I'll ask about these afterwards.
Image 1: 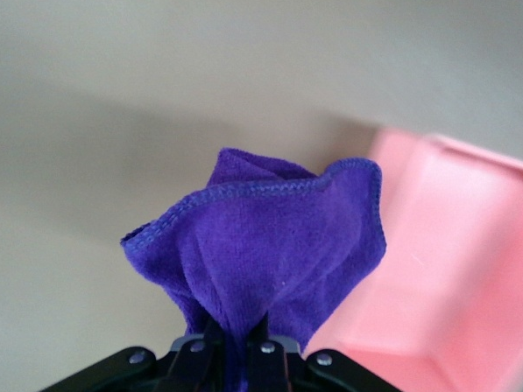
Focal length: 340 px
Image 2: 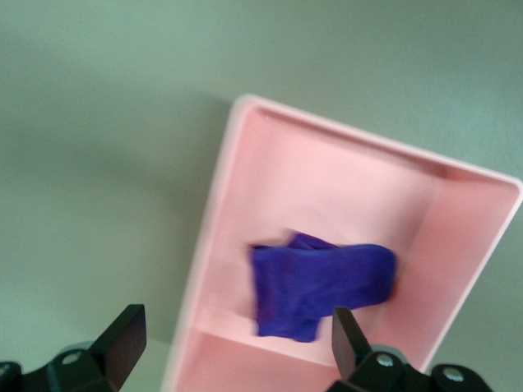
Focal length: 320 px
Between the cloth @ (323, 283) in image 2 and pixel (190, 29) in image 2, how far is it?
314 mm
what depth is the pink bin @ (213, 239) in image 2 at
293 mm
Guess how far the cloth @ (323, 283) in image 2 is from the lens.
378 mm
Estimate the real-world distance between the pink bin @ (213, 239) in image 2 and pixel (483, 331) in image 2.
377 mm
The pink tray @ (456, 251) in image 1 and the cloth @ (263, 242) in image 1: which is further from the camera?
the pink tray
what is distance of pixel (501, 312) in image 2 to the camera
398 mm
